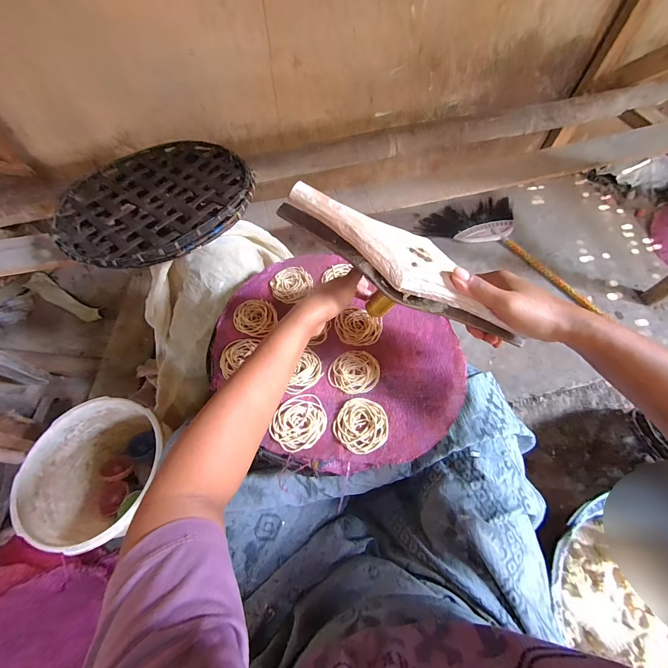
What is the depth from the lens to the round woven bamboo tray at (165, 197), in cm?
57.9
